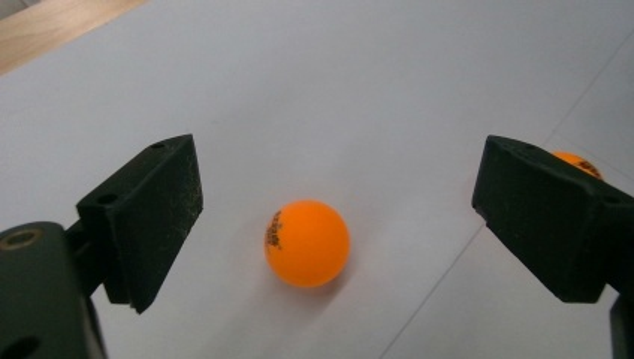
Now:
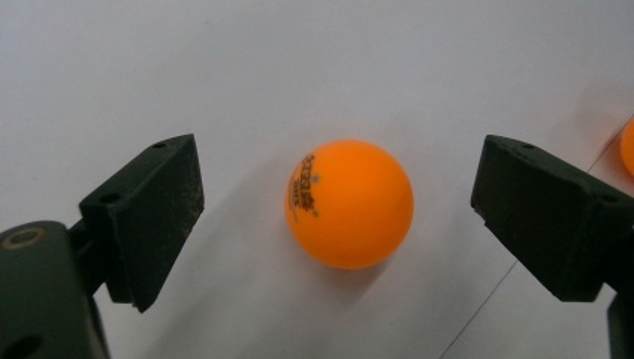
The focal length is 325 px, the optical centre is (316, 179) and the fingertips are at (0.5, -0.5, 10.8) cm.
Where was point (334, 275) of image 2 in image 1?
[302, 297]
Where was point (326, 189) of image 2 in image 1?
[288, 231]
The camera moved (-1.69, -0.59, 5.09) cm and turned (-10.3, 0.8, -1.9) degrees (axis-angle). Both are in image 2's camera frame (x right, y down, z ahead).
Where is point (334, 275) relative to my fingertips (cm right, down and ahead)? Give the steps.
In image 1: (302, 297)
Lens distortion: small
With the camera's turn undone = (302, 297) rotated by (10.3, -0.8, 1.9) degrees = (295, 234)
Shift in y = 234 - 275 = -41 px
Pixels from centre = 234 - 179 = 55 px
Depth = (focal length × move down - pixels from centre × move ahead) / shift = (325 × (-0.59) - 55 × 5.09) / (-41) = (-191.75 - 279.95) / (-41) = -471.7 / (-41) = 11.5 cm
Right of the camera = (x - centre x) × depth / focal length = (334 - 316) × 11.5 / 325 = 0.6 cm
Down from the camera = (y - centre y) × depth / focal length = (275 - 179) × 11.5 / 325 = 3.4 cm
From the fingertips = (right, down, depth) - fingertips = (0.6, 3.4, 11.5) - (0.5, -0.5, 10.8) = (0.1, 3.9, 0.7) cm
Is that point where the fingertips would close? no
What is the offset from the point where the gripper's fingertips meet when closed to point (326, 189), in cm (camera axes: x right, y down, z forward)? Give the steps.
In image 1: (288, 231)
Lens distortion: small
With the camera's turn undone = (288, 231) rotated by (10.3, -0.8, 1.9) degrees = (283, 171)
Shift in x = 283 - 326 = -43 px
Pixels from centre = 283 - 316 = -33 px
Depth = (focal length × move right - pixels from centre × move ahead) / shift = (325 × (-1.69) - (-33) × 5.09) / (-43) = (-549.25 - (-167.97)) / (-43) = -381.28 / (-43) = 8.9 cm
Right of the camera = (x - centre x) × depth / focal length = (326 - 316) × 8.9 / 325 = 0.3 cm
Down from the camera = (y - centre y) × depth / focal length = (189 - 179) × 8.9 / 325 = 0.3 cm
From the fingertips = (right, down, depth) - fingertips = (0.3, 0.3, 8.9) - (0.5, -0.5, 10.8) = (-0.2, 0.8, -1.9) cm
Is that point where the fingertips would close? yes
